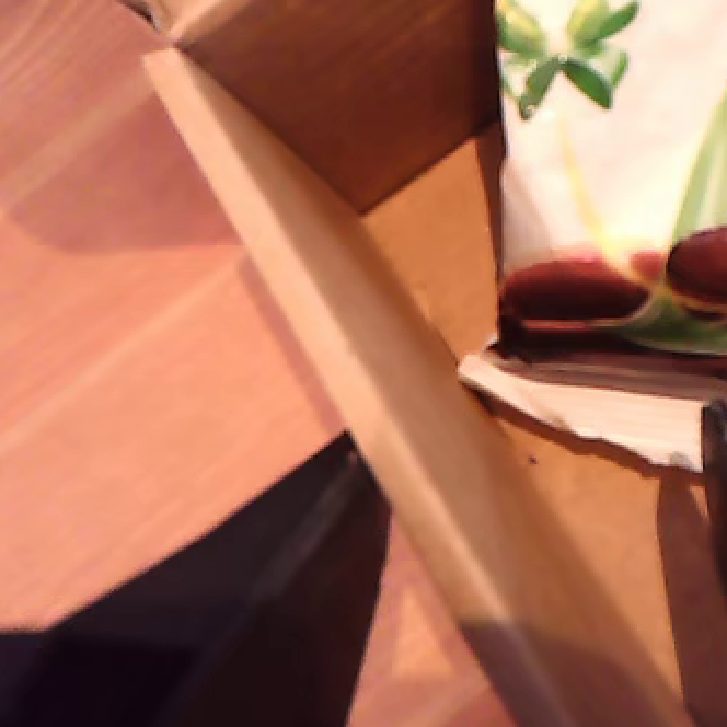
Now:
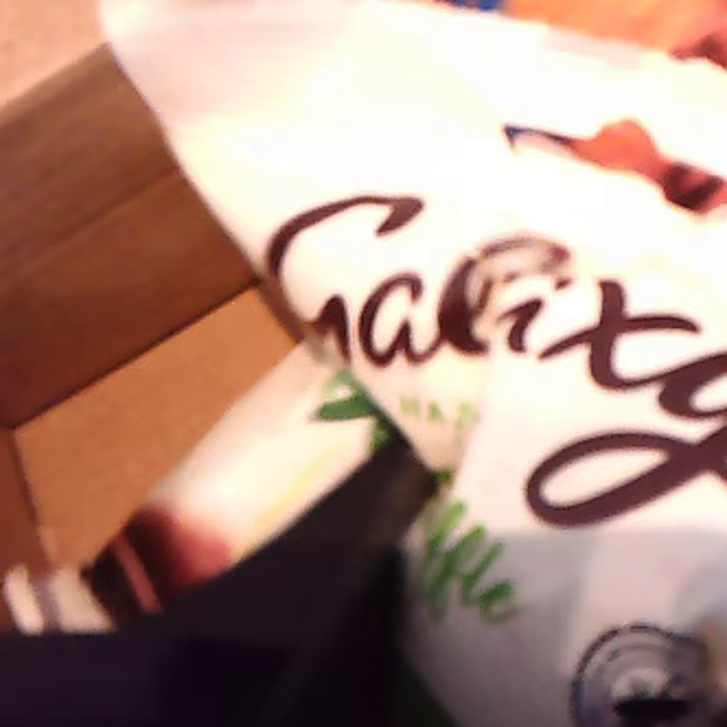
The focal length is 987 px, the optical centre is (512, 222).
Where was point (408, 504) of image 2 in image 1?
on the gripper
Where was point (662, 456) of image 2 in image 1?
moved
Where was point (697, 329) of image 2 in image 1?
out of view
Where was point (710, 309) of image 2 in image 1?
out of view
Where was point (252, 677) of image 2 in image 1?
on the gripper
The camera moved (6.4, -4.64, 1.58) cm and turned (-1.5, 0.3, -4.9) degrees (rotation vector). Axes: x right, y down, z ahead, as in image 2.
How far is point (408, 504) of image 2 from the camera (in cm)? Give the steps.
Match in image 1: it moves with the camera, so can't triangulate
Depth by eye ≈ 10.4 cm
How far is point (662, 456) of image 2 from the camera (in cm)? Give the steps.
Match in image 1: it moved, so can't triangulate
Depth by eye ≈ 8.4 cm
